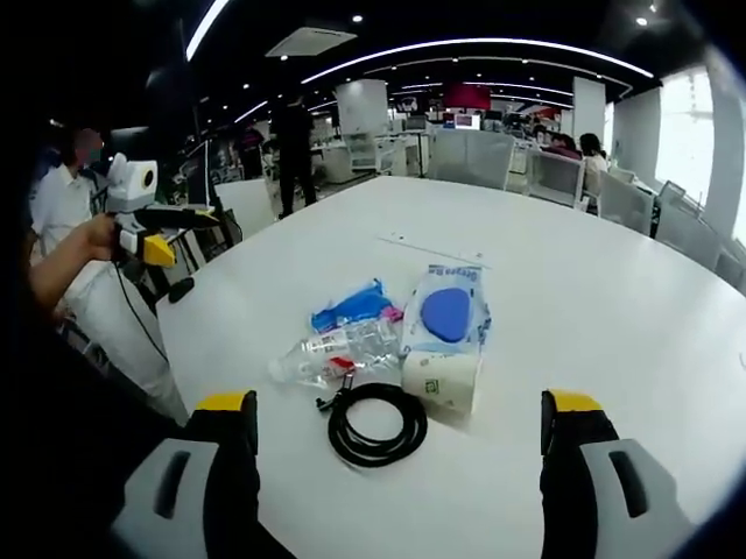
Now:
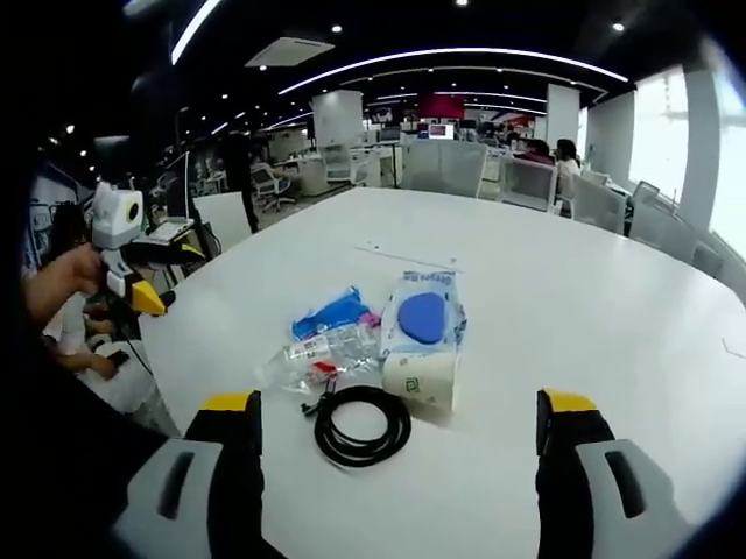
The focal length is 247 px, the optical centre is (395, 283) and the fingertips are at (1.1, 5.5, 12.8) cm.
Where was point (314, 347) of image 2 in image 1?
[332, 341]
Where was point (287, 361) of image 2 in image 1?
[304, 355]
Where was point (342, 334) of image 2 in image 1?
[362, 329]
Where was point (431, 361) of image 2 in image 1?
[453, 363]
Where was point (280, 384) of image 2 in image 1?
[296, 378]
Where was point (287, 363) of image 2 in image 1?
[304, 357]
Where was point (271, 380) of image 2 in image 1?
[287, 373]
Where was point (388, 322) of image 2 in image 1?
[411, 317]
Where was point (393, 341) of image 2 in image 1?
[414, 338]
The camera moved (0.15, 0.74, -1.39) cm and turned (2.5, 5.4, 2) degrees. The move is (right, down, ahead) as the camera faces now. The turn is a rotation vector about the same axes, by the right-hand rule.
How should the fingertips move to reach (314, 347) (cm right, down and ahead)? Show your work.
Same point in image 1: (332, 341)
Lens distortion: too large to triangulate
Estimated depth ≈ 30.1 cm
Right of the camera ≈ -10.6 cm
Down from the camera ≈ 8.3 cm
From the fingertips = (right, down, depth) − fingertips = (-10.6, 8.3, 30.1) − (1.1, 5.5, 12.8) = (-11.7, 2.8, 17.3) cm
Would closing now pinch that exact spot? no
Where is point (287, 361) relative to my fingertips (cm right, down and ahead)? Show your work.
Same point in image 1: (304, 355)
Lens distortion: too large to triangulate
Estimated depth ≈ 28.8 cm
Right of the camera ≈ -14.1 cm
Down from the camera ≈ 10.2 cm
From the fingertips = (right, down, depth) − fingertips = (-14.1, 10.2, 28.8) − (1.1, 5.5, 12.8) = (-15.2, 4.7, 16.0) cm
Would closing now pinch that exact spot? no
